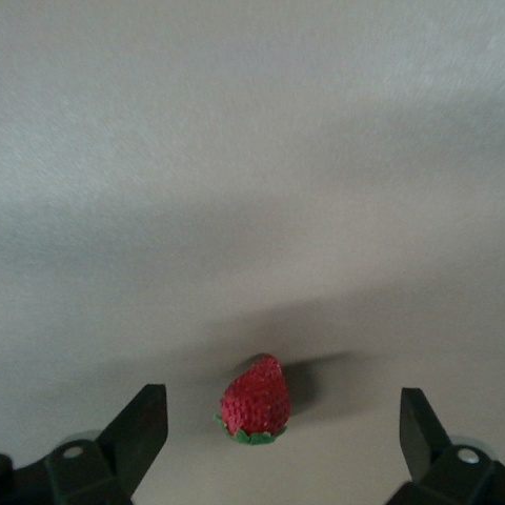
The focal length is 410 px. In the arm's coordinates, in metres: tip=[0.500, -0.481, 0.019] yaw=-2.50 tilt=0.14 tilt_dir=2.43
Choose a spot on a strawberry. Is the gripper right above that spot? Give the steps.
Strawberry: pixel (256, 402)
Spot straight below the gripper: (284, 392)
Gap right in the picture ≈ -0.011 m
Gap up in the picture ≈ 0.000 m
Picture right, in the arm's axes = (cos(yaw), sin(yaw)) = (cos(-2.50), sin(-2.50)) = (-0.801, -0.598)
Picture up, in the arm's axes = (-sin(yaw), cos(yaw)) = (0.598, -0.801)
Move = gap right * picture right + gap up * picture up = -0.011 * (-0.801, -0.598) + 0.000 * (0.598, -0.801) = (0.009, 0.007) m
Target = tip + move = (0.500, -0.481) + (0.009, 0.007) = (0.509, -0.474) m
Distance to move = sqrt(0.009^2 + 0.007^2) = 0.011 m
Lined up (within 0.02 m)? 0.011 < 0.02, so yes
